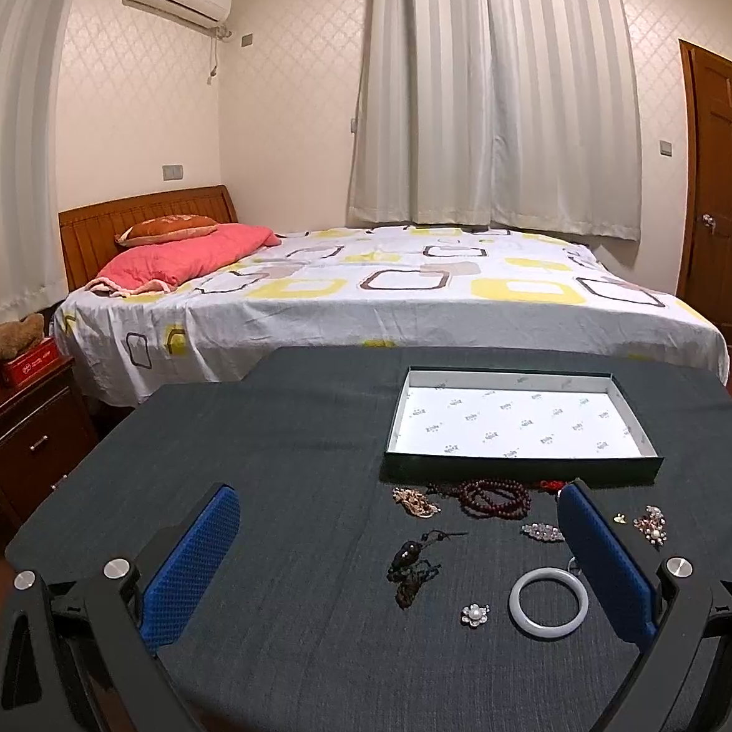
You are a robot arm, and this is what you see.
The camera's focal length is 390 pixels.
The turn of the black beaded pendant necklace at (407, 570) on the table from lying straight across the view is 49 degrees.
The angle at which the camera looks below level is 26 degrees.
